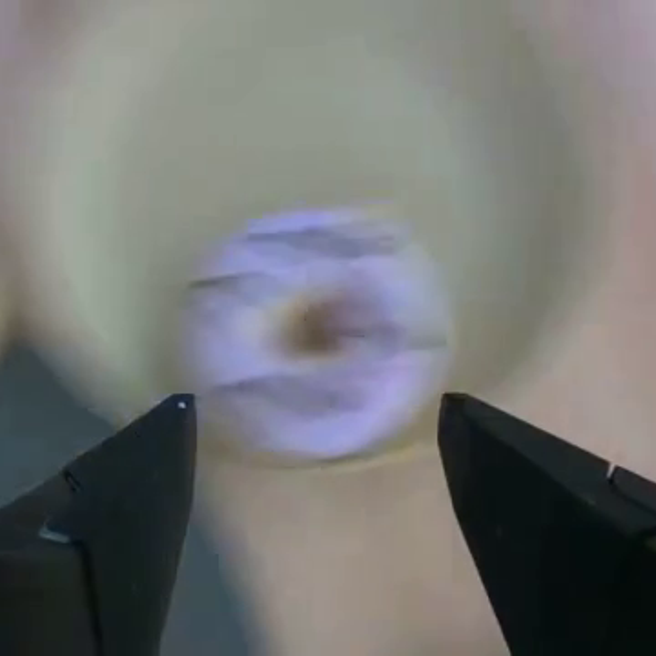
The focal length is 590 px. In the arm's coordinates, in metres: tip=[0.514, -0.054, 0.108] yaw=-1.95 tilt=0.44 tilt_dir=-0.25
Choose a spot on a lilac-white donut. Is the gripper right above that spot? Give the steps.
Lilac-white donut: at (314, 338)
Where the gripper would land: (322, 400)
Error right in the picture ≈ -0.002 m
Error up in the picture ≈ 0.020 m
Picture right, in the arm's axes = (cos(yaw), sin(yaw)) = (cos(-1.95), sin(-1.95)) = (-0.370, -0.929)
Picture up, in the arm's axes = (-sin(yaw), cos(yaw)) = (0.929, -0.370)
Move = error right × picture right + error up × picture up = -0.002 × (-0.370, -0.929) + 0.020 × (0.929, -0.370) = (0.019, -0.006) m
Goal = tip + move = (0.514, -0.054) + (0.019, -0.006) = (0.533, -0.060) m
Length of the move = √(0.019² + (-0.006)²) = 0.01992 m
Lined up (within 0.02 m)? 0.01992 < 0.02, so yes
